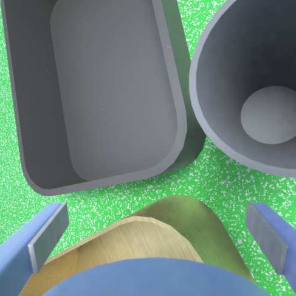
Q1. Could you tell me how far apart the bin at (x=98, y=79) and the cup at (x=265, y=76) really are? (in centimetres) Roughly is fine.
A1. Roughly 18 cm

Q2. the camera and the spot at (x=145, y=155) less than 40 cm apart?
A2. Yep

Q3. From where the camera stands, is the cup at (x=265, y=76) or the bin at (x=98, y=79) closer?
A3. The cup

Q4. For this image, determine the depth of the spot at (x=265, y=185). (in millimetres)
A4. Roughly 175 mm

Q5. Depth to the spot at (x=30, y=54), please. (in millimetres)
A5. Roughly 256 mm

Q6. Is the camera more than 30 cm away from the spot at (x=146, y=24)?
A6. Nope

